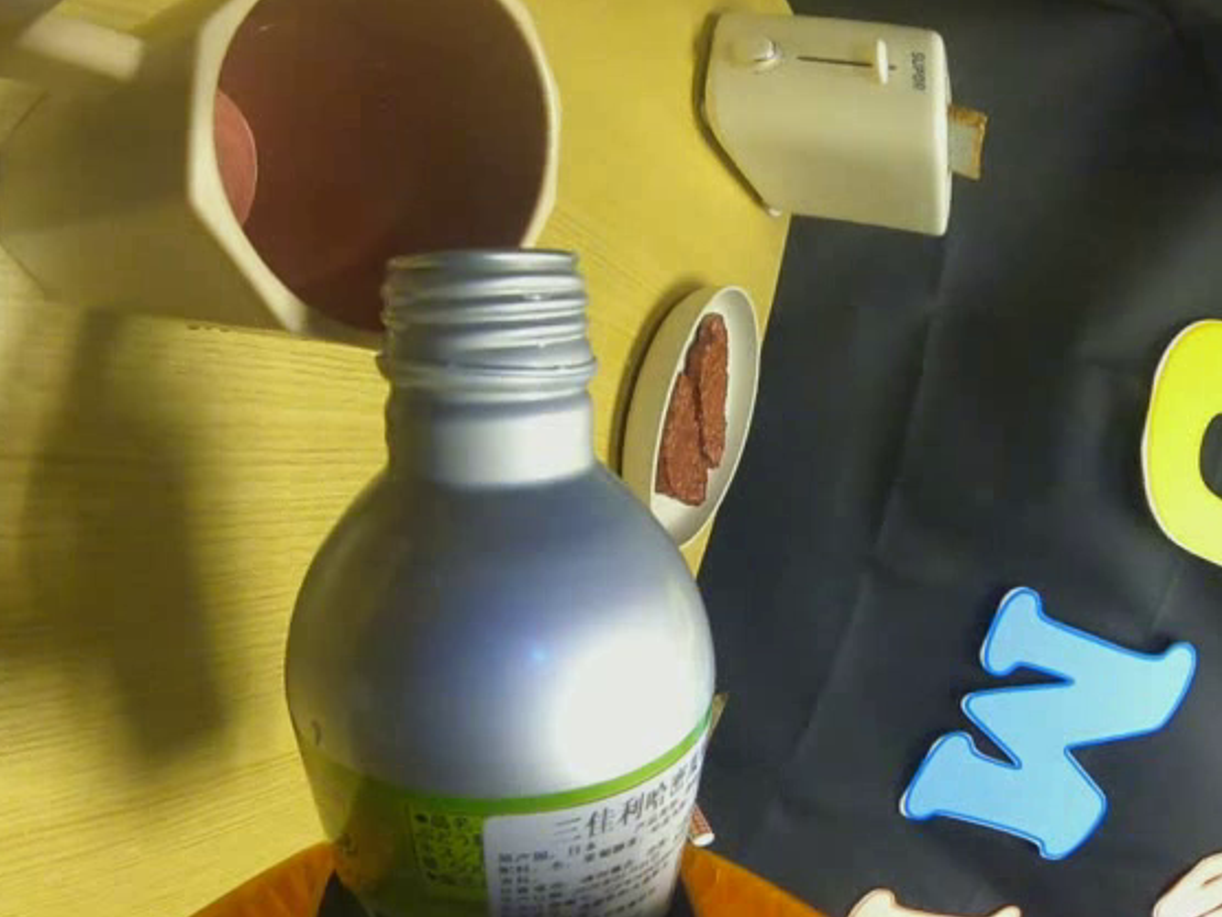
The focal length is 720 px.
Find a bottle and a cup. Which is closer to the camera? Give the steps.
Bottle: pixel (502, 667), depth: about 8.0 cm
Cup: pixel (293, 139), depth: about 17.8 cm
Comparison: 8.0 < 17.8
Closer to the camera: bottle
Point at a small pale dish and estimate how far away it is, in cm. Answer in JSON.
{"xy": [693, 407], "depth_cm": 50.4}
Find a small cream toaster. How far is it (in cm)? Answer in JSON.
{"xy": [836, 117], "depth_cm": 33.6}
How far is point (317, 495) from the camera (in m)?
0.278
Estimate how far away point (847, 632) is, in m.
0.698
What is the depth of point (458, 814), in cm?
8.5
